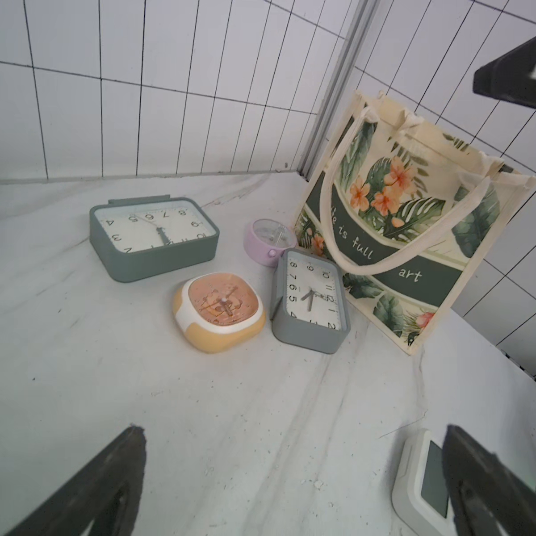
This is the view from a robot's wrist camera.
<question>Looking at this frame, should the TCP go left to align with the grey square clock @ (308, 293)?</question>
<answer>Nope.</answer>
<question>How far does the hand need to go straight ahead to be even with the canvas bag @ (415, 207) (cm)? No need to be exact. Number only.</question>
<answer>31</answer>
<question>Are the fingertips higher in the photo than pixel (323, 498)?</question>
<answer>Yep.</answer>
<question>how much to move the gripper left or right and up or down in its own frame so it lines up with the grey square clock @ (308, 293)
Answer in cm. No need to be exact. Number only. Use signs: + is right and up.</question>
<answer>3, -13</answer>
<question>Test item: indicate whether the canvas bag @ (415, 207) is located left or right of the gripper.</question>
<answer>right</answer>
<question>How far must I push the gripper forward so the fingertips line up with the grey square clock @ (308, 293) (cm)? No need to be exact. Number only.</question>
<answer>30</answer>
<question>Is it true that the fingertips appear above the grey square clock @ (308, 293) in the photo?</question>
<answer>Nope.</answer>
